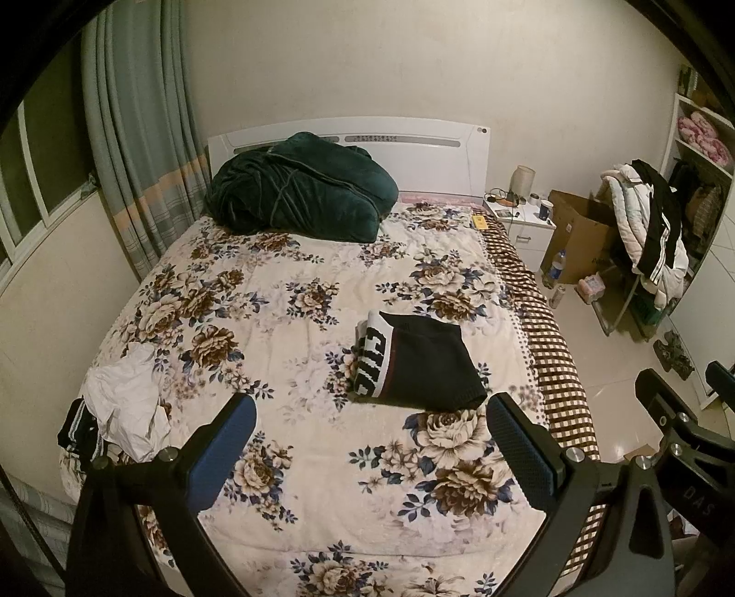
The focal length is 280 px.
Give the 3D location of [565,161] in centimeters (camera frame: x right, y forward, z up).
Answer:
(139.5, 145.5, 109.4)

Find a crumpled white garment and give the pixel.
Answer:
(129, 404)

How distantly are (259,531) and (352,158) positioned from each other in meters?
1.49

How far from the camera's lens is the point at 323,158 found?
119.1cm

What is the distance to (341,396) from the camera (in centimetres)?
65.9

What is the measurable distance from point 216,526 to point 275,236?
1098mm

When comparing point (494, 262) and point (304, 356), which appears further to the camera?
point (494, 262)

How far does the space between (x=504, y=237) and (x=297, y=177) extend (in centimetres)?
99.3

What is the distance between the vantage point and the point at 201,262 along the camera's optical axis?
103.4cm

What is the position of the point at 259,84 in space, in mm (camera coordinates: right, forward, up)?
(-660, 1179, 1375)

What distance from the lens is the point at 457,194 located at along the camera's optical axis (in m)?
1.61

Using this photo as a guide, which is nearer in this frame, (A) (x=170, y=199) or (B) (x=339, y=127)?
(A) (x=170, y=199)

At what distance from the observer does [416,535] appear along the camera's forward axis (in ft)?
1.42

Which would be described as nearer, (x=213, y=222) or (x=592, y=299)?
(x=213, y=222)

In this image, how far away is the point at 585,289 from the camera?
158.9 centimetres

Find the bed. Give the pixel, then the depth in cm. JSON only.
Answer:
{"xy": [299, 285], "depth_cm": 93.7}

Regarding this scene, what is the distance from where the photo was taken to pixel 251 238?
115.1 centimetres

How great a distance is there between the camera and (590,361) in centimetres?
130.9

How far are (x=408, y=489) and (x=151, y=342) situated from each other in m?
0.87
